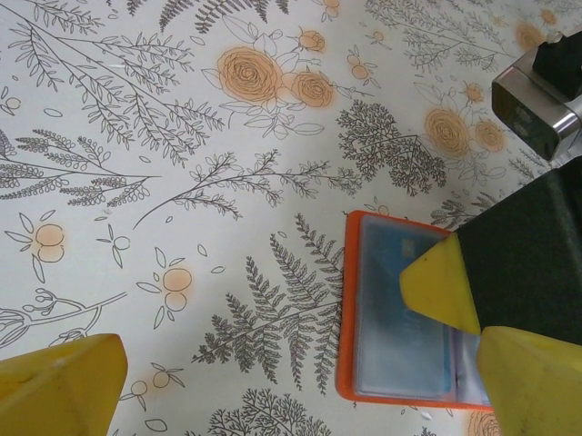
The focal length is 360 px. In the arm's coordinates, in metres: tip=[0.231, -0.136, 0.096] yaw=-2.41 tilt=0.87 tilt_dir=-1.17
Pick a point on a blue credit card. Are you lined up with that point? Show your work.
Blue credit card: pixel (405, 361)
Where the gripper would land, going straight down: (237, 349)
Offset right in the image ≈ 0.086 m
Offset up in the image ≈ -0.007 m
Image right, in the arm's axes = (cos(yaw), sin(yaw)) = (cos(-2.41), sin(-2.41)) = (-0.744, -0.668)
Image up, in the arm's axes = (-sin(yaw), cos(yaw)) = (0.668, -0.744)
Move = offset right × image right + offset up × image up = 0.086 × (-0.744, -0.668) + (-0.007) × (0.668, -0.744) = (-0.069, -0.052) m
Target = tip + move = (0.231, -0.136) + (-0.069, -0.052) = (0.162, -0.188) m
Length of the move = √((-0.069)² + (-0.052)²) = 0.086 m
Lined up (within 0.02 m)? 0.086 ≥ 0.02, so no
